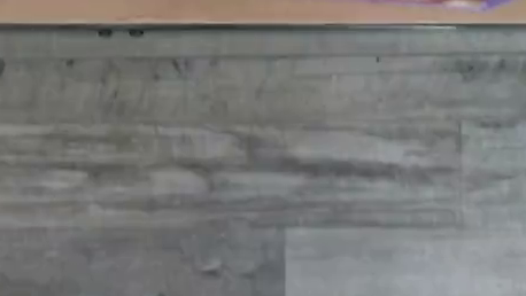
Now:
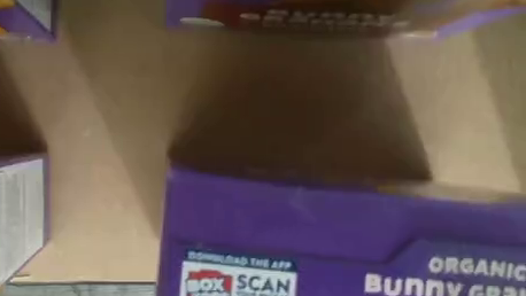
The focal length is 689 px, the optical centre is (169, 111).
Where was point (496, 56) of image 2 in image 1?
out of view
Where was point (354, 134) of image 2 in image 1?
out of view
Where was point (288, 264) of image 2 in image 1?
out of view
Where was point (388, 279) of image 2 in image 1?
out of view
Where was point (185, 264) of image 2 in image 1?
out of view
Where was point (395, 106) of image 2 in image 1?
out of view
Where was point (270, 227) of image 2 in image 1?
out of view
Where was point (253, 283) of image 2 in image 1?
out of view
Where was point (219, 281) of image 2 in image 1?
out of view
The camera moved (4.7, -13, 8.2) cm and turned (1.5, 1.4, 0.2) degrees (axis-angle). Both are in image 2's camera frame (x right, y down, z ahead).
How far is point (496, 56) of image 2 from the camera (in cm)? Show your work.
Same point in image 1: out of view, so can't triangulate
Depth: about 35.2 cm
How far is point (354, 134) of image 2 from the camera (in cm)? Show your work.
Same point in image 1: out of view, so can't triangulate
Depth: about 35.1 cm
